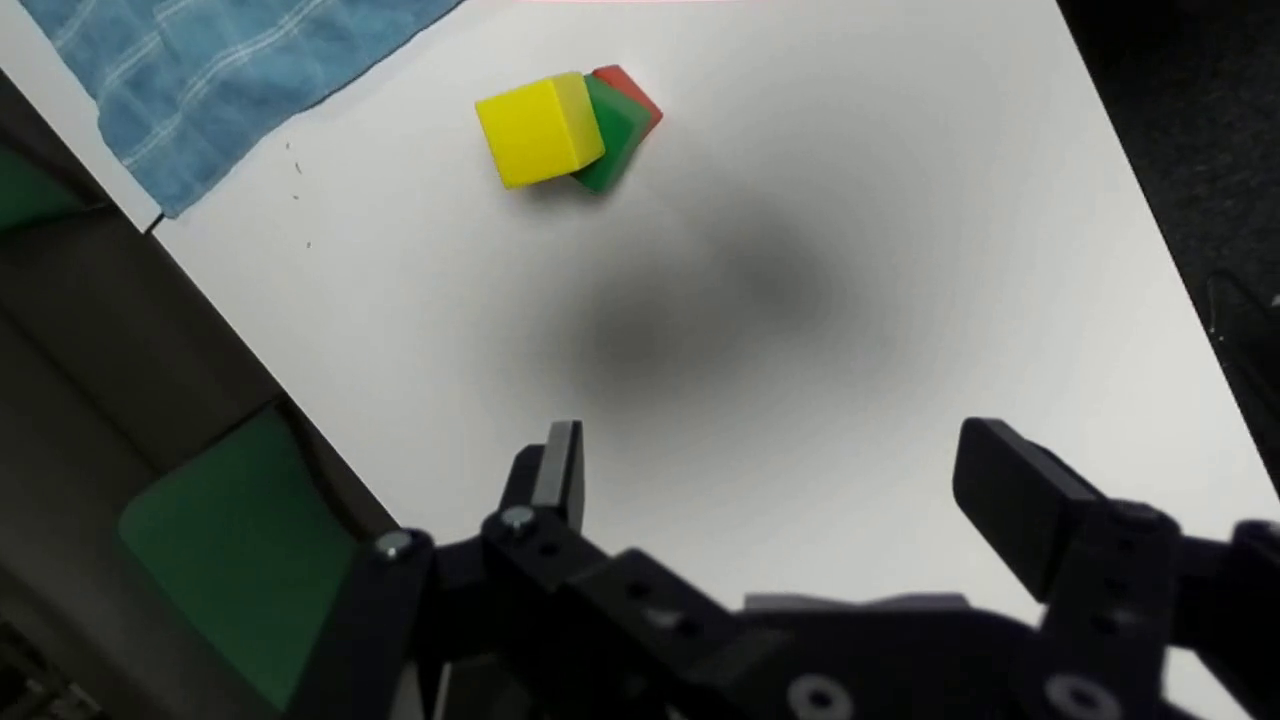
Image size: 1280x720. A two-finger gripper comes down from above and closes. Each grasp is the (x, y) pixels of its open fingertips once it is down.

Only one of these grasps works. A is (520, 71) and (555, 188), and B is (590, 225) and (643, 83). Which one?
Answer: A

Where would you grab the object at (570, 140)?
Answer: [[550, 51], [559, 193]]

